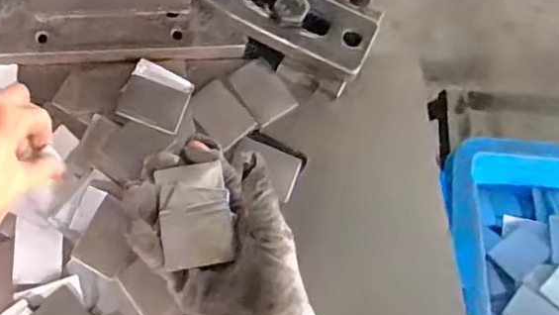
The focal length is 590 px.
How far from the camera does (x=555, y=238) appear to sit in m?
0.65

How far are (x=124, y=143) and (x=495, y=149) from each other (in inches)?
12.49

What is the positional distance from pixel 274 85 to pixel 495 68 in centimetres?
108.0

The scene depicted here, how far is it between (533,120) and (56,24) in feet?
3.67

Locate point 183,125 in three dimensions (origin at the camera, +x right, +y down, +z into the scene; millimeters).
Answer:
(-74, -25, 446)

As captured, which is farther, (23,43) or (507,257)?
(507,257)

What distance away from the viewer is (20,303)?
39.7 centimetres

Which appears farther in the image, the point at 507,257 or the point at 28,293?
the point at 507,257

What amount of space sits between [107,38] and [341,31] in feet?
0.58

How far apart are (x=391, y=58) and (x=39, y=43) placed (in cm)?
112.6

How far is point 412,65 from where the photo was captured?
1.42 metres

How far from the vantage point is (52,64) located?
44.0cm

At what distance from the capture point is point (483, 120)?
1366mm

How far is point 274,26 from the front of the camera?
44.3cm

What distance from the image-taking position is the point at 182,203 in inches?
15.87

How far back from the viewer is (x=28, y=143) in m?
0.37

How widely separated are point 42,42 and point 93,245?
0.16 m

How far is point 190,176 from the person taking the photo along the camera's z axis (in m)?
0.41

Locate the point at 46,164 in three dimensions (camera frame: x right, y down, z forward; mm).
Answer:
(-153, 5, 370)

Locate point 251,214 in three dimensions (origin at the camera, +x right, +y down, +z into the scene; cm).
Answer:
(-2.1, 3.6, 39.4)
